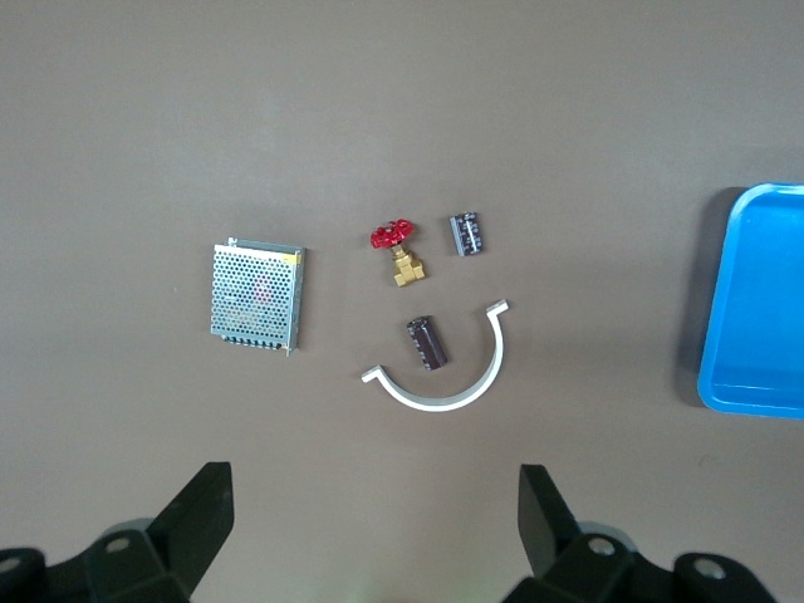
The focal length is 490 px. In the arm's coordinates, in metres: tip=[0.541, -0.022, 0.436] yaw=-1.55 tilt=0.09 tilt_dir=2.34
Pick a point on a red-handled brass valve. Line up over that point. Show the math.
Red-handled brass valve: at (408, 269)
Where the gripper would land: (422, 302)
Error right in the image ~ -0.014 m
Error up in the image ~ 0.043 m
Image right, in the arm's axes = (cos(yaw), sin(yaw)) = (cos(-1.55), sin(-1.55)) = (0.021, -1.000)
Image up, in the arm's axes = (-sin(yaw), cos(yaw)) = (1.000, 0.021)
Move = error right * image right + error up * image up = -0.014 * (0.021, -1.000) + 0.043 * (1.000, 0.021) = (0.043, 0.015) m
New position = tip + move = (0.541, -0.022) + (0.043, 0.015) = (0.584, -0.007) m
Length of the move = sqrt(0.043**2 + 0.015**2) = 0.046 m
Already lined up (within 0.02 m)? 0.046 >= 0.02, so no
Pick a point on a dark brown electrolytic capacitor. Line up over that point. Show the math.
Dark brown electrolytic capacitor: at (420, 327)
Where the gripper would land: (422, 302)
Error right in the image ~ -0.003 m
Error up in the image ~ -0.027 m
Image right, in the arm's axes = (cos(yaw), sin(yaw)) = (cos(-1.55), sin(-1.55)) = (0.021, -1.000)
Image up, in the arm's axes = (-sin(yaw), cos(yaw)) = (1.000, 0.021)
Move = error right * image right + error up * image up = -0.003 * (0.021, -1.000) + (-0.027) * (1.000, 0.021) = (-0.027, 0.002) m
New position = tip + move = (0.541, -0.022) + (-0.027, 0.002) = (0.514, -0.020) m
Length of the move = sqrt((-0.027)**2 + 0.002**2) = 0.027 m
Already lined up (within 0.02 m)? 0.027 >= 0.02, so no
